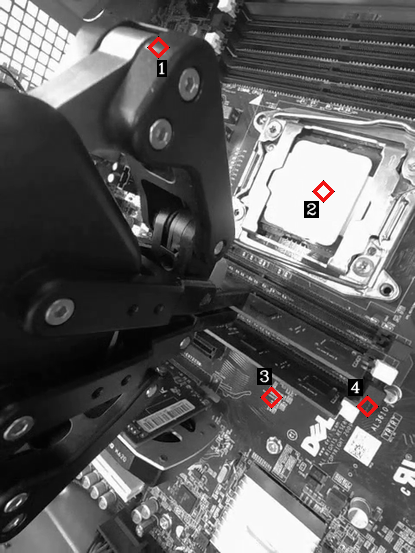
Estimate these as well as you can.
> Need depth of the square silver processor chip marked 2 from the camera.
about 159 mm
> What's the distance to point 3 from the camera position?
about 173 mm
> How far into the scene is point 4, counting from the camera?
about 150 mm
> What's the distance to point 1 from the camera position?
about 69 mm
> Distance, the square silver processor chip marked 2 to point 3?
about 105 mm
